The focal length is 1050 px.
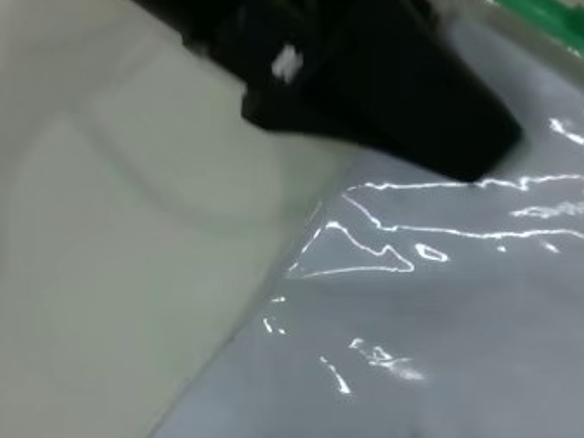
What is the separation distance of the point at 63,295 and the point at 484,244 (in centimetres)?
16.2

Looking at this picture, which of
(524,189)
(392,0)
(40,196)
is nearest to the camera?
(392,0)

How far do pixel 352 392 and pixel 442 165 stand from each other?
79 millimetres

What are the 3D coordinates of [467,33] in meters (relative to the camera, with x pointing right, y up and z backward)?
(0.057, 0.061, -0.363)

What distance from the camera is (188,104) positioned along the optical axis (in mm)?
403

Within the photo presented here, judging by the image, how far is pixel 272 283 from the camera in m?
0.365

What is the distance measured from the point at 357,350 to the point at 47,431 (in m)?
0.126

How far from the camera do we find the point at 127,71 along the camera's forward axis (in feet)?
1.378

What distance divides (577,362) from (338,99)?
0.107 meters

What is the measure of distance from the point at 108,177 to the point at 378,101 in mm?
153

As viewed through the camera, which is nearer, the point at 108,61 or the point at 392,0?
the point at 392,0

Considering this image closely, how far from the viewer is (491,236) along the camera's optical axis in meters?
0.340

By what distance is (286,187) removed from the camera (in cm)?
37.5

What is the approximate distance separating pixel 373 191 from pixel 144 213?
91 millimetres

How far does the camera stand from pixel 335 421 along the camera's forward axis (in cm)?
34.1

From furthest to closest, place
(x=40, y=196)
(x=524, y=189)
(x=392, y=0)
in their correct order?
(x=40, y=196), (x=524, y=189), (x=392, y=0)

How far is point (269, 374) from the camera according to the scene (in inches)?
13.99

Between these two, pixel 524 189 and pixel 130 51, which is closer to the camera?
pixel 524 189

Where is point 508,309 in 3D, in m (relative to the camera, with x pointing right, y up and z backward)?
(0.066, -0.028, -0.330)

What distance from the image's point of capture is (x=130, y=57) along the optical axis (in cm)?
42.2

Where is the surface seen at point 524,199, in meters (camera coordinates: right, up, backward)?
(0.071, 0.005, -0.340)

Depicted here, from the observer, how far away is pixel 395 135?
0.985 ft
